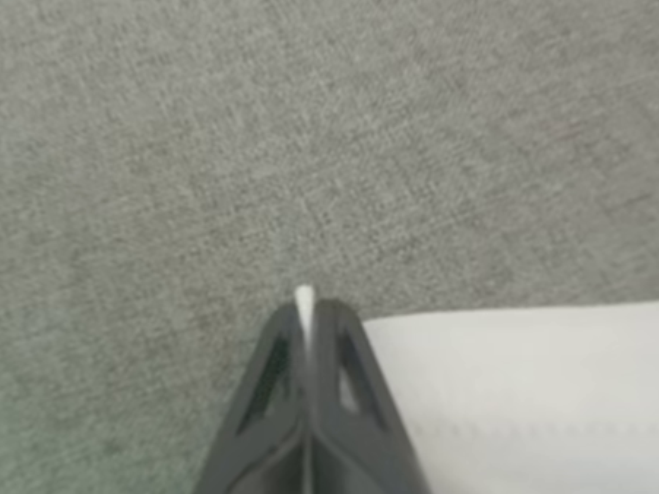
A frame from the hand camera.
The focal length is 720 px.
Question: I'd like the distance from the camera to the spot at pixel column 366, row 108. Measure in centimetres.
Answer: Maybe 10.3 cm.

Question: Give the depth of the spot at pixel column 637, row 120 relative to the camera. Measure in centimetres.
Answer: 10.1 cm, roughly.

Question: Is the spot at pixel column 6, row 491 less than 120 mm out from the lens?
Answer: Yes

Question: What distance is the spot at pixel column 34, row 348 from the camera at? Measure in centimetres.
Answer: Roughly 8.7 cm from the viewpoint.

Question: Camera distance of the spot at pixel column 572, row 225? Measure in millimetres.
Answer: 95 mm from the camera.

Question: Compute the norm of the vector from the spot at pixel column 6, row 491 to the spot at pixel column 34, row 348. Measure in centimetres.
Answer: Somewhere around 1.8 cm.

